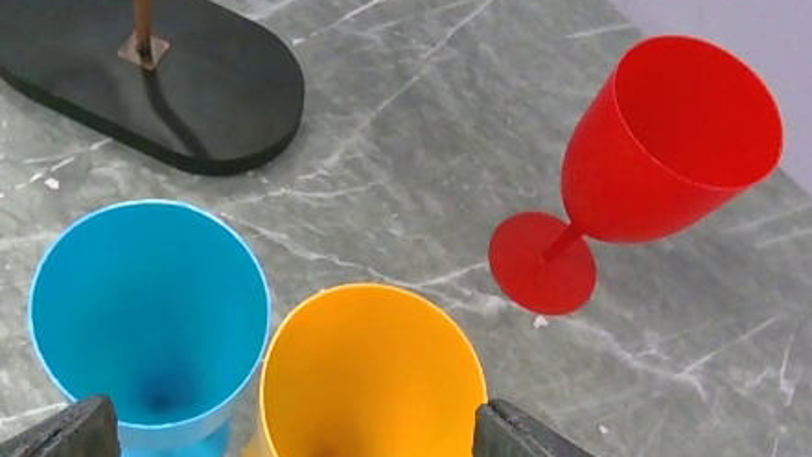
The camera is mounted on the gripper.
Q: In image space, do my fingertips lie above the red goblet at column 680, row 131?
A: no
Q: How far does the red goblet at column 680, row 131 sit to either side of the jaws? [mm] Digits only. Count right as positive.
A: +187
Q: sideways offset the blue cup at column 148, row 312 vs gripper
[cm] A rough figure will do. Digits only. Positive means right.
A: -7
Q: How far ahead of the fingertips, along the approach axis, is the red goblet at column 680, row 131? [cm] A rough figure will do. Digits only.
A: 23
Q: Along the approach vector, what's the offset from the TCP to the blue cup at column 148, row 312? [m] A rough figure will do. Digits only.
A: 0.12
